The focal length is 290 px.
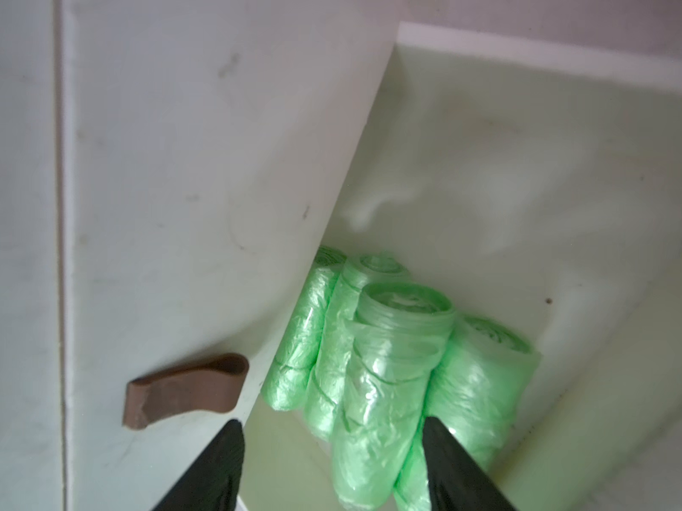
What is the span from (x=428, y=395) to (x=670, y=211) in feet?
0.369

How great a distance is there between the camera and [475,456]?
0.379ft

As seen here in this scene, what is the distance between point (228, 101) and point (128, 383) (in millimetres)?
76

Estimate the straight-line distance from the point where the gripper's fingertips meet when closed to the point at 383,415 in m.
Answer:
0.033

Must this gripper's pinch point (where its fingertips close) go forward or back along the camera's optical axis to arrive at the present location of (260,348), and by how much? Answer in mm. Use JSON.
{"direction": "forward", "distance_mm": 27}

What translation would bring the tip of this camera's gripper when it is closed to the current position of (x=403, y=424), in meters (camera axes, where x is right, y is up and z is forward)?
(0.028, -0.013, 0.026)

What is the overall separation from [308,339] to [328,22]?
0.415 feet

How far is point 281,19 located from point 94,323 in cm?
7.5

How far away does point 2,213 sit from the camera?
0.143 feet

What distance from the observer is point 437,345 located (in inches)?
4.47

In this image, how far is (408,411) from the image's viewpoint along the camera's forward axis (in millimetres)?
118

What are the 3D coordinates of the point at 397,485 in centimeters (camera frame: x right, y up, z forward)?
(2.7, -10.5, 13.7)

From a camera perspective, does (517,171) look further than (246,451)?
No

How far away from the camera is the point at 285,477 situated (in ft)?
0.615

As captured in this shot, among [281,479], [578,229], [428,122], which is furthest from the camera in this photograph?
[281,479]

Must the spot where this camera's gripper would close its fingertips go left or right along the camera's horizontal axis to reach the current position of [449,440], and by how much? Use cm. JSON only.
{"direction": "right", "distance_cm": 3.3}

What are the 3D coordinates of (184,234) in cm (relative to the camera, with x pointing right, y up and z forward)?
(-3.8, 0.5, 6.9)

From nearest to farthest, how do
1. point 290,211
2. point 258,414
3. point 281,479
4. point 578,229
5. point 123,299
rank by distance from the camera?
point 123,299
point 290,211
point 578,229
point 281,479
point 258,414

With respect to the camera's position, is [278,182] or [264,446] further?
[264,446]

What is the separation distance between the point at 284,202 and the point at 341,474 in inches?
4.72

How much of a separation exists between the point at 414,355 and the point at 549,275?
76 mm

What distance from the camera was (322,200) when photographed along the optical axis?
10.4 cm

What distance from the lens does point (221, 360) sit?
100mm

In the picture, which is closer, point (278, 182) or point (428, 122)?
point (278, 182)

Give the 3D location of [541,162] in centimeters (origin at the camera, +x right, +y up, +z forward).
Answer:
(9.0, 3.9, 13.3)

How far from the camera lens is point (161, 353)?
0.266 ft

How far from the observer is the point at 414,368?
114mm
